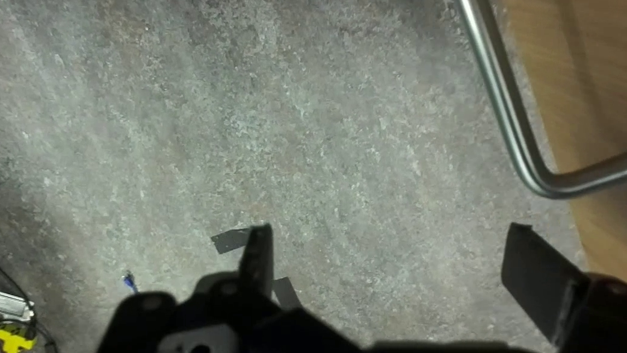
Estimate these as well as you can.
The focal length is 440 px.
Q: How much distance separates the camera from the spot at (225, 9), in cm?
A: 86.2 centimetres
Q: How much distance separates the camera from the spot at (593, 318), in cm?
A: 9.6 centimetres
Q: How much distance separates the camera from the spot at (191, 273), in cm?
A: 108.4 centimetres
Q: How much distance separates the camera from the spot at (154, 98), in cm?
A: 93.6 centimetres
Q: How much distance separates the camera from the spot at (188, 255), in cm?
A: 106.6 centimetres
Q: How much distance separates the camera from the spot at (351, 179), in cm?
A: 95.9 centimetres
